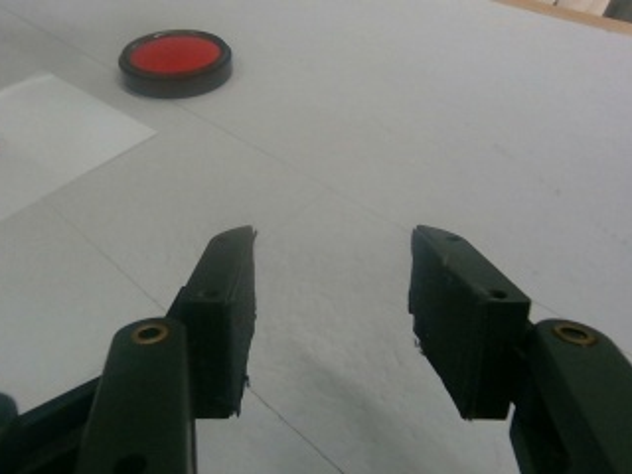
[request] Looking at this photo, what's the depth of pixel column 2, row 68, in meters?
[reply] Approx. 0.264 meters
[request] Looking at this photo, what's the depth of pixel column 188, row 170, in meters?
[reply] Approx. 0.203 meters
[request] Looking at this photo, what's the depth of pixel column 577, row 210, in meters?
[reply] Approx. 0.198 meters
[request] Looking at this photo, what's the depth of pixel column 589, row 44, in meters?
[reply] Approx. 0.323 meters
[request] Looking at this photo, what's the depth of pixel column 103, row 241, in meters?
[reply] Approx. 0.170 meters
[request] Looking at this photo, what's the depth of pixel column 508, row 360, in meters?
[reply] Approx. 0.073 meters
